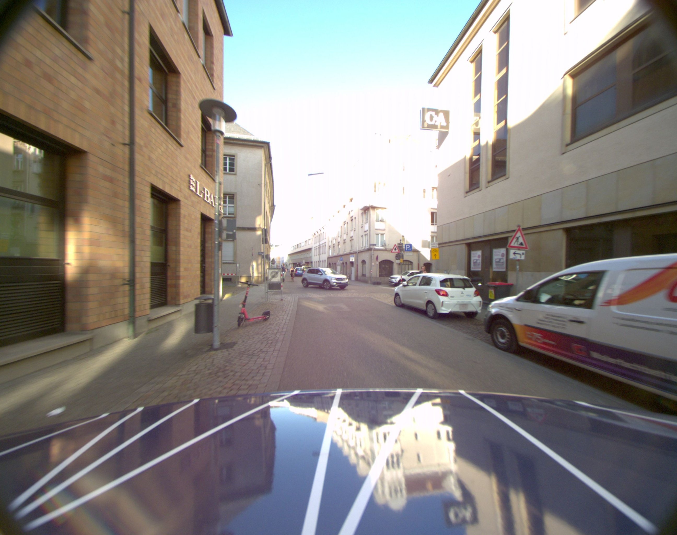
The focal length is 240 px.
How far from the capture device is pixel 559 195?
22.6 feet

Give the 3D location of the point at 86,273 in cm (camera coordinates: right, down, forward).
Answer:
(-446, 6, 418)

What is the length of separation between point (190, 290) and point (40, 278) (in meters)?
4.18

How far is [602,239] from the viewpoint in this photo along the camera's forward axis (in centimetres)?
600

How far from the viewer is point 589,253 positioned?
20.6ft

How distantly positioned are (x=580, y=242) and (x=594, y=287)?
180 inches

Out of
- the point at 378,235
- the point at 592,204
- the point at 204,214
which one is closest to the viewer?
the point at 592,204

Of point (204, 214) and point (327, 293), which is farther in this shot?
point (327, 293)

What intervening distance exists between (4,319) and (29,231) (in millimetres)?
1424

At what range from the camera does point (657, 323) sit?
2541 mm

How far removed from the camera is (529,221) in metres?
7.80

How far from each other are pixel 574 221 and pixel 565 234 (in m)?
0.45

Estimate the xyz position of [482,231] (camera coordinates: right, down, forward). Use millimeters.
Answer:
(5942, -1598, 9915)

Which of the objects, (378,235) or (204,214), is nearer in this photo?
(204,214)

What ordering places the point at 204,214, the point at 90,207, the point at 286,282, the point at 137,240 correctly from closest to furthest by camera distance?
the point at 90,207 < the point at 137,240 < the point at 204,214 < the point at 286,282

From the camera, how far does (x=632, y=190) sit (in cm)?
535

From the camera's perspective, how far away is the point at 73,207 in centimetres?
403

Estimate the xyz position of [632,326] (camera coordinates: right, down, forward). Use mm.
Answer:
(3360, 642, 2726)

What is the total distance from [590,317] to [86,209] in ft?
26.4

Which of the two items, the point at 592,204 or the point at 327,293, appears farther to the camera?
the point at 327,293

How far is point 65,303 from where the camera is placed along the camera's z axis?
4100 millimetres

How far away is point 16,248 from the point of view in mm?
3560

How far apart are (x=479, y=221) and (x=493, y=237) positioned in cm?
103
